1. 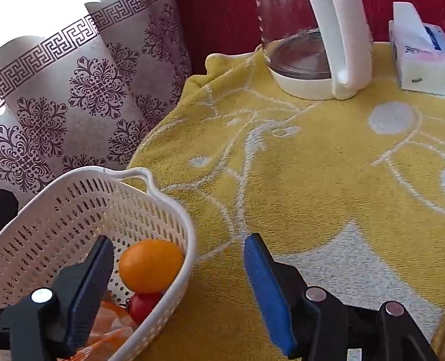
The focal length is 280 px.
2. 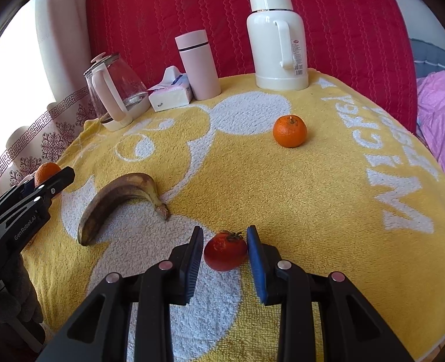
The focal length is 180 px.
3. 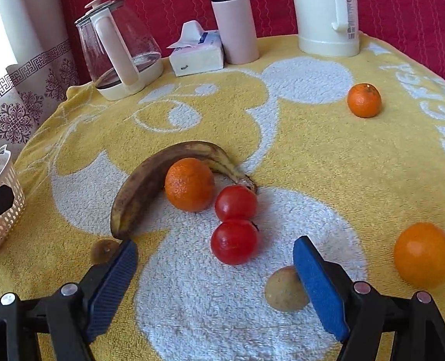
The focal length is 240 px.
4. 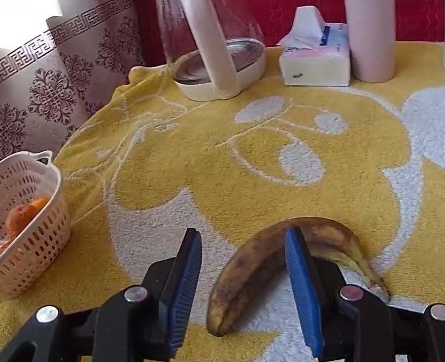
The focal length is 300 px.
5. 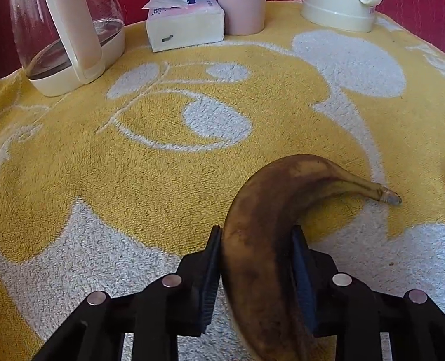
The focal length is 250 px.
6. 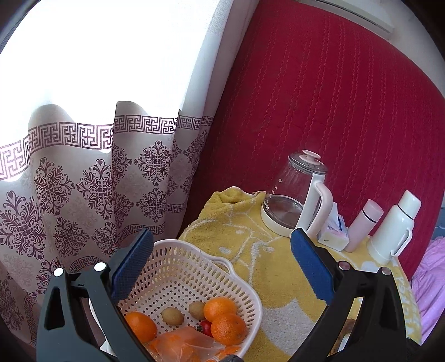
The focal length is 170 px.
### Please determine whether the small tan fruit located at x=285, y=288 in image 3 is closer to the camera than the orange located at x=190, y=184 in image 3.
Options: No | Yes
Yes

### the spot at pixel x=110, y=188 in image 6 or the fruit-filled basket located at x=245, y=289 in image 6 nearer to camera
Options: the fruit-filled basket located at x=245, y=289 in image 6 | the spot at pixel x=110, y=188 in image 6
the fruit-filled basket located at x=245, y=289 in image 6

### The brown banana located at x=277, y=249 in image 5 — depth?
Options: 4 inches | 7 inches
4 inches

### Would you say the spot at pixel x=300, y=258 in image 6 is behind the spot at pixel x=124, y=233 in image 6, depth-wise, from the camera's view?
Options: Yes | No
No

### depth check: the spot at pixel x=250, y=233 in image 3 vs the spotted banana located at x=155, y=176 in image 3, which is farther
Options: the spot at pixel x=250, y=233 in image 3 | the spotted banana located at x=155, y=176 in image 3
the spotted banana located at x=155, y=176 in image 3

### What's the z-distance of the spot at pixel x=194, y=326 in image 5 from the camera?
3 inches

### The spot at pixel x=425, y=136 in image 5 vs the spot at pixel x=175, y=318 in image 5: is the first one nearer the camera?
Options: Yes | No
No

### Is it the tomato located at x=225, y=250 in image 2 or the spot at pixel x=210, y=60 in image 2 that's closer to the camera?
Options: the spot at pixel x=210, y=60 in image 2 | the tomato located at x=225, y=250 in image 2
the tomato located at x=225, y=250 in image 2

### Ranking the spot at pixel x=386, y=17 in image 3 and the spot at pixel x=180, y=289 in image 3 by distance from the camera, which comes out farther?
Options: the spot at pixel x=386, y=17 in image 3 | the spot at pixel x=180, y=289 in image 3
the spot at pixel x=386, y=17 in image 3

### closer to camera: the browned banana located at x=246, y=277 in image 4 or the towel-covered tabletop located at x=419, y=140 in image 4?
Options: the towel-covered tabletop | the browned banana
the browned banana

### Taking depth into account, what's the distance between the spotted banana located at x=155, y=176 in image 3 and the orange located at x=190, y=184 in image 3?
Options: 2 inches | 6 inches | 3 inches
2 inches

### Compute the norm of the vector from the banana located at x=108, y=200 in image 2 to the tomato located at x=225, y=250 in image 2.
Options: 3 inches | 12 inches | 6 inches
6 inches

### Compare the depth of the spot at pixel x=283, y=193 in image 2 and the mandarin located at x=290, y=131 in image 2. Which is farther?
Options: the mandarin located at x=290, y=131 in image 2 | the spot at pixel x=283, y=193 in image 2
the mandarin located at x=290, y=131 in image 2

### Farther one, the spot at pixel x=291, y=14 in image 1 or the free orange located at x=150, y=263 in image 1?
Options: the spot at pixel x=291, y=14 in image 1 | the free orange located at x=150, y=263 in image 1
the spot at pixel x=291, y=14 in image 1

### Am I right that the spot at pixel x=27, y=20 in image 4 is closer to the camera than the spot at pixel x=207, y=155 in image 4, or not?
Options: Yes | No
No

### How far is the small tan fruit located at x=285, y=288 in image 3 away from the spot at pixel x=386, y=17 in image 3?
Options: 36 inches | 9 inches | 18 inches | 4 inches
36 inches

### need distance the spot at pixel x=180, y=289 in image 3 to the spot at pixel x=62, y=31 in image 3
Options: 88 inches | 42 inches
42 inches

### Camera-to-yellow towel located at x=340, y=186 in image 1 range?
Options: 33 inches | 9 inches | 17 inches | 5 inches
9 inches

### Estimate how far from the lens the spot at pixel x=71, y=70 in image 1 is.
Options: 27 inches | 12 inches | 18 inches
18 inches

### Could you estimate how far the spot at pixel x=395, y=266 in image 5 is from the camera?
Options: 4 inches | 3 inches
4 inches

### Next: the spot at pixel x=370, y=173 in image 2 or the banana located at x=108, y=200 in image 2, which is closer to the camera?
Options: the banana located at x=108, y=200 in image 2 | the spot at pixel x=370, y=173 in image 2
the spot at pixel x=370, y=173 in image 2

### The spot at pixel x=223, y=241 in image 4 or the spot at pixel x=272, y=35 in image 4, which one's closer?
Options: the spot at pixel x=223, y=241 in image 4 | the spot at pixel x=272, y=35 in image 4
the spot at pixel x=223, y=241 in image 4

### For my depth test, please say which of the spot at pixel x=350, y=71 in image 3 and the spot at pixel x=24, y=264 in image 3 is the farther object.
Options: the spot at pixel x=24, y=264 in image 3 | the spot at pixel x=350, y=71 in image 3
the spot at pixel x=350, y=71 in image 3

